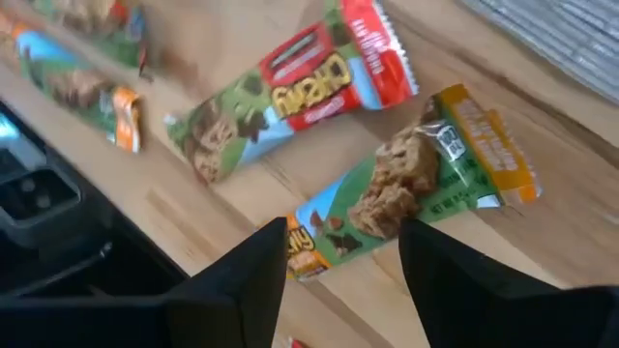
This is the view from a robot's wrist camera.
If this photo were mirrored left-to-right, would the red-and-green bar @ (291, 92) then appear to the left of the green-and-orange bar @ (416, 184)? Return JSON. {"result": "no"}
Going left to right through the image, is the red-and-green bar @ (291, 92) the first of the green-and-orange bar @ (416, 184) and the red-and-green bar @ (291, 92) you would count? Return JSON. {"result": "yes"}
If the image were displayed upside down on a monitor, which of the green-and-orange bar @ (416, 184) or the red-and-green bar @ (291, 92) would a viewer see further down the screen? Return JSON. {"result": "the red-and-green bar"}
